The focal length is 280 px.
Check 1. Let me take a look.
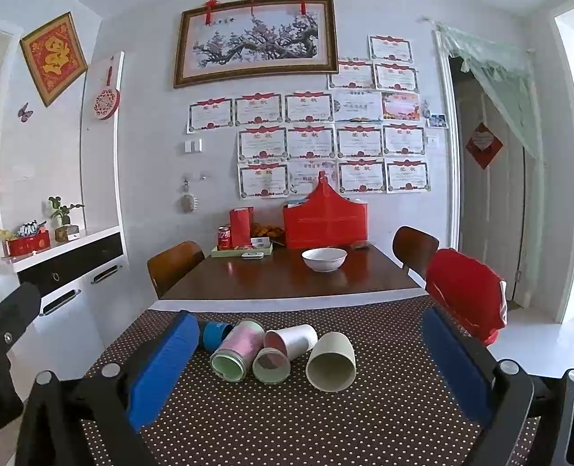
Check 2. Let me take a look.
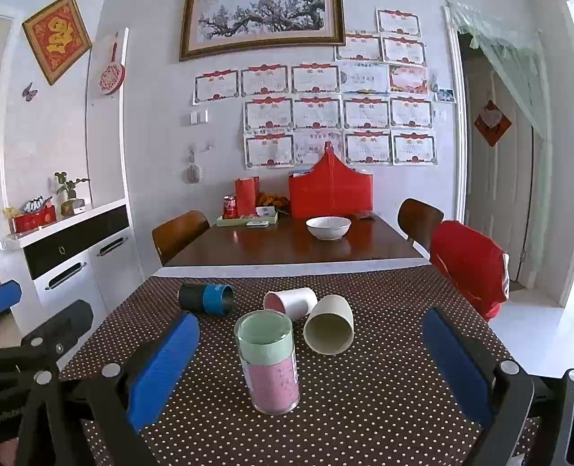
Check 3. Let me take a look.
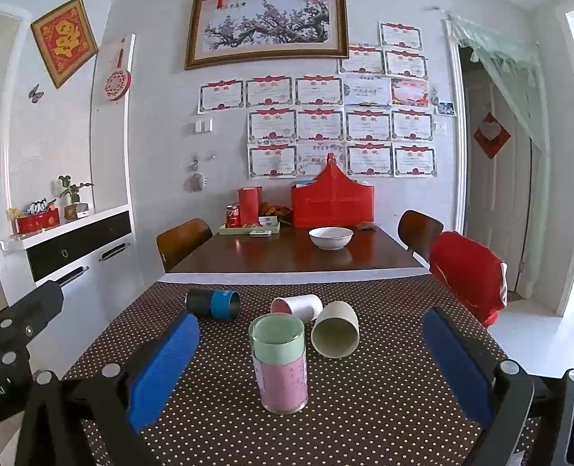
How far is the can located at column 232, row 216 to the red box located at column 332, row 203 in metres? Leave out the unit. 0.53
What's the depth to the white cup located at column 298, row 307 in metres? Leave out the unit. 0.53
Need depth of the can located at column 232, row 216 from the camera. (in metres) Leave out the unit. 1.47
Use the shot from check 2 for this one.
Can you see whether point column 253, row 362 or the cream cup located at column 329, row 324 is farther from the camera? cream cup located at column 329, row 324
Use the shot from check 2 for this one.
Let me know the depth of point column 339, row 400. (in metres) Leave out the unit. 0.34
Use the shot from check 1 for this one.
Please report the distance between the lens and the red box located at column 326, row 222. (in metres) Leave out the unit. 1.38
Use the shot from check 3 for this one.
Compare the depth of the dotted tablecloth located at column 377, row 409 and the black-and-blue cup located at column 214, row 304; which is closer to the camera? dotted tablecloth
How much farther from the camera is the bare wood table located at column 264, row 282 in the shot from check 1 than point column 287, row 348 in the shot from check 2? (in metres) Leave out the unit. 0.68
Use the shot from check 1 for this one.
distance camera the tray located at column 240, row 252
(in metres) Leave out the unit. 1.34
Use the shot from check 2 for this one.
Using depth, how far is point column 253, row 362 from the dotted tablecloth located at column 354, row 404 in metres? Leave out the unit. 0.16
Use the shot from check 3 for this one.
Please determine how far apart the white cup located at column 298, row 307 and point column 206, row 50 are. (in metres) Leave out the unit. 1.65
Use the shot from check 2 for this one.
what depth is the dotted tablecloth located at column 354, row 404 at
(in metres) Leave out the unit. 0.32
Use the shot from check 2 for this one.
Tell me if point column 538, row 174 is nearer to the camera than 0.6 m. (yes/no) no
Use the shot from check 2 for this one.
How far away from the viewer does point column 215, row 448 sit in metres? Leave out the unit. 0.26
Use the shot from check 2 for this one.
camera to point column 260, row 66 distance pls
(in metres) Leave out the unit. 1.40
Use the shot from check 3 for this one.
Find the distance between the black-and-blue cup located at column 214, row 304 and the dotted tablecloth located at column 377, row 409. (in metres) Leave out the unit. 0.39
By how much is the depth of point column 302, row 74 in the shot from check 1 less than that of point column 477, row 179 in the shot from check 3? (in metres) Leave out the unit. 0.75
